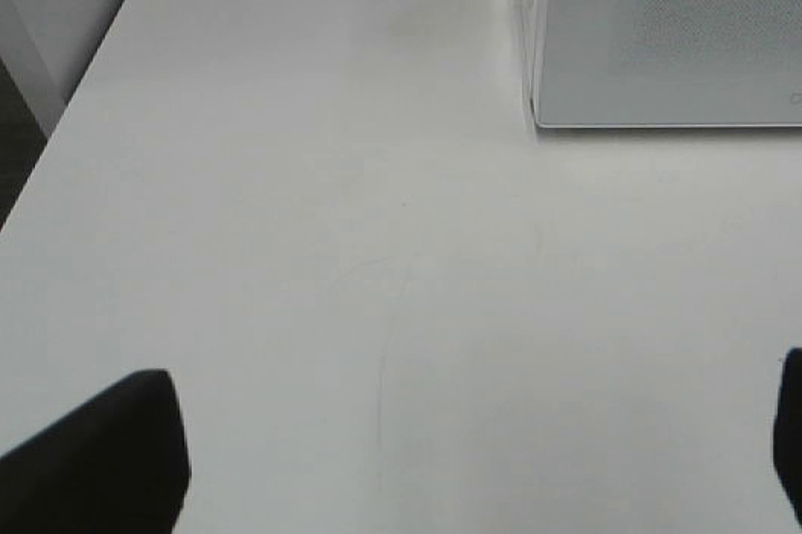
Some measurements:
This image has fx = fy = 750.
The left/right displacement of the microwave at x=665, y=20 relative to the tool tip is 12.2 cm to the right.
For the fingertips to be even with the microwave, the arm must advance 39.7 cm.
